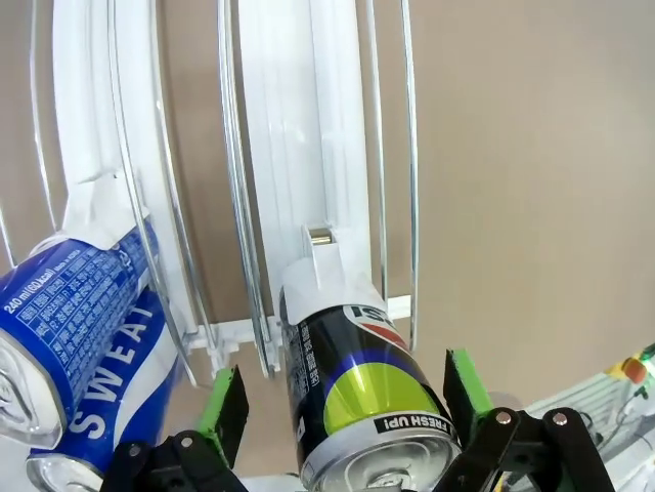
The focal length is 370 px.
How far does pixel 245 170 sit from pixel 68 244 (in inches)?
4.21

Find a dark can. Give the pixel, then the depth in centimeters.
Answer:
(337,347), 13.8 centimeters

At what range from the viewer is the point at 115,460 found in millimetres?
80

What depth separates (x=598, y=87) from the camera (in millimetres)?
221

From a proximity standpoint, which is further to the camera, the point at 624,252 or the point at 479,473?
the point at 624,252

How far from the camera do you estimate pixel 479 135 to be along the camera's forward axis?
0.726 feet

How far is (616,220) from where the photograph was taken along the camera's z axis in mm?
273

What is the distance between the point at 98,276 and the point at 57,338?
0.136 ft

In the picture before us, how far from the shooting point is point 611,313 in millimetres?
317

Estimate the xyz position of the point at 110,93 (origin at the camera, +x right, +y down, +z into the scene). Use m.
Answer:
(-0.127, -0.097, 0.166)

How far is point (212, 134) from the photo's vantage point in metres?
0.191

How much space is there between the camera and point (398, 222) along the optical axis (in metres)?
0.234

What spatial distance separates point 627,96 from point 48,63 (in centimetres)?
44.0

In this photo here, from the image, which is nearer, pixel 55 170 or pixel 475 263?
pixel 55 170

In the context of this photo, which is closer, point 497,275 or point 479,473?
point 479,473

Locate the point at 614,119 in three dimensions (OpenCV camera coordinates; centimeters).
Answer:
(23.9, -12.4, 23.4)

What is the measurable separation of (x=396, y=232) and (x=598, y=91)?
211mm

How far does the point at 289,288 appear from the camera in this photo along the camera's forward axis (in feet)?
0.645
